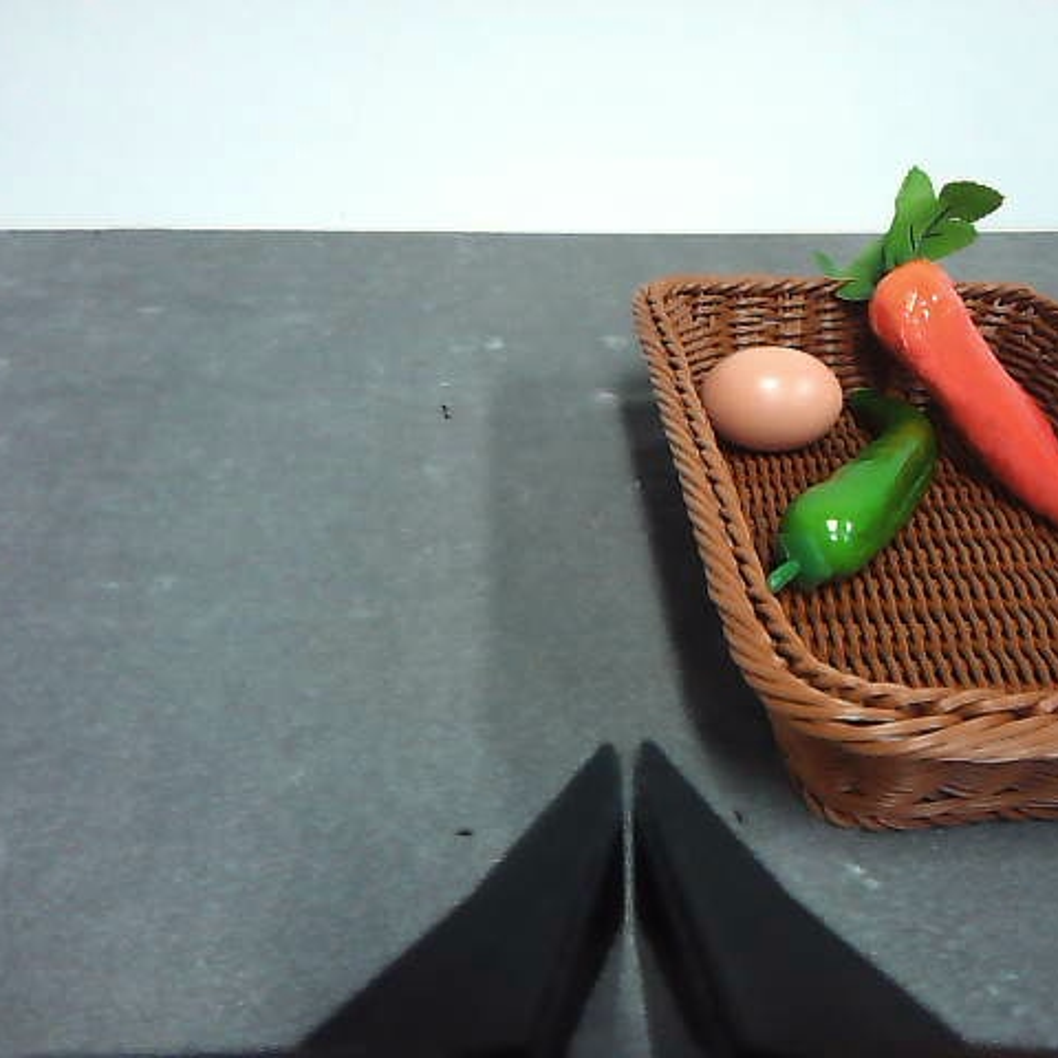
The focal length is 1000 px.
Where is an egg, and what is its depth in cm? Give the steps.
Pixel: (772, 397)
Edges: (771, 347), (771, 452)
Span in pixels = 452 - 347 = 105 px
Actual span ≈ 4.4 cm
Depth = focal length · actual span / span in pixels = 1000 · 4.4 / 105 = 41.9 cm
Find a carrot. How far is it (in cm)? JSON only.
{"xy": [975, 389], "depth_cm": 40.2}
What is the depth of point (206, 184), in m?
0.647
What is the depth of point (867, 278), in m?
0.453
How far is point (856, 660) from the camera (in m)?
0.314
